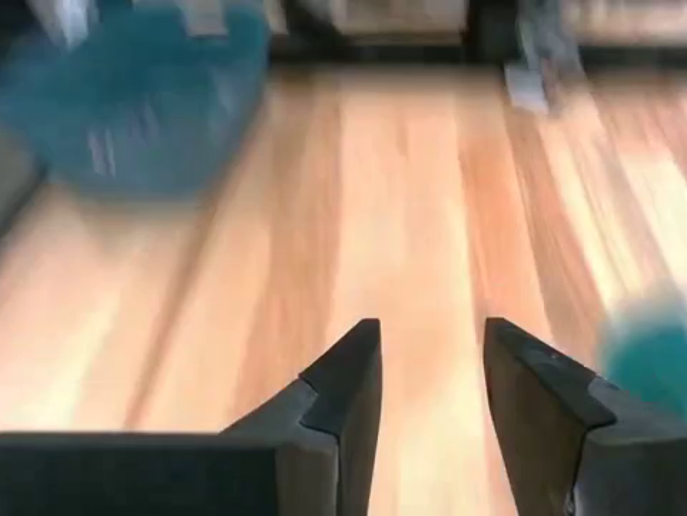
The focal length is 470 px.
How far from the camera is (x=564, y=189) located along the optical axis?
335 mm

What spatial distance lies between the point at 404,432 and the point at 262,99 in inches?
13.20

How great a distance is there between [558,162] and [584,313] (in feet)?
0.470

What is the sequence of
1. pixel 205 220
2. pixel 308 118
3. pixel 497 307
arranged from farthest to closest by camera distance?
1. pixel 308 118
2. pixel 205 220
3. pixel 497 307

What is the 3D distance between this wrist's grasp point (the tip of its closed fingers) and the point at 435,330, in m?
0.166

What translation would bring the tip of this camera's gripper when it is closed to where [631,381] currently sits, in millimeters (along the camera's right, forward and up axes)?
(113, 95, -38)

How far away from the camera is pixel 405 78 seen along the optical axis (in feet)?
1.488

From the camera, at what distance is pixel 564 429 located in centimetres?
6.3

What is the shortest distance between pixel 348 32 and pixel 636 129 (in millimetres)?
287

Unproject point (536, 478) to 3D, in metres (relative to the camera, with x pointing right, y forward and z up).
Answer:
(0.032, 0.073, -0.036)

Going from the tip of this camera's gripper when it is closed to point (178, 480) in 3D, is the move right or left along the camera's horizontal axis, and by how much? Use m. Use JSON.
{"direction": "left", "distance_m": 0.033}

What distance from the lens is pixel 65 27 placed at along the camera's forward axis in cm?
39.3

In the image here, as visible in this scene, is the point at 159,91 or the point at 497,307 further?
the point at 159,91

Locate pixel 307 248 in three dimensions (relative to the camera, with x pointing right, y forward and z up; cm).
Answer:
(-2.4, 31.9, 0.6)

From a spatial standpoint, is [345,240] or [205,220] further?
[205,220]

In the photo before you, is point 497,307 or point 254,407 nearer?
point 254,407

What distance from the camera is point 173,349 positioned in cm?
27.8

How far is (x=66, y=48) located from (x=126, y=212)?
5.53 inches

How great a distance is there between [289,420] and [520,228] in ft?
0.939

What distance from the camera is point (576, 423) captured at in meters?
0.059

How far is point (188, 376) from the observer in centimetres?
26.5

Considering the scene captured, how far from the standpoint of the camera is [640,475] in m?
0.046

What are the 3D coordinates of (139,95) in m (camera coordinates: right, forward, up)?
(-0.190, 0.451, 0.152)

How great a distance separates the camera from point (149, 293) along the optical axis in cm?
30.6

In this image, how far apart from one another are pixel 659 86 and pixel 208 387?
1.529ft

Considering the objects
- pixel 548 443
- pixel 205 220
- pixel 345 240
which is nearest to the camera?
pixel 548 443

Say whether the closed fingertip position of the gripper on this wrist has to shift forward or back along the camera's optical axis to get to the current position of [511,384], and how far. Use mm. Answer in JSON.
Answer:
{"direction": "back", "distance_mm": 25}
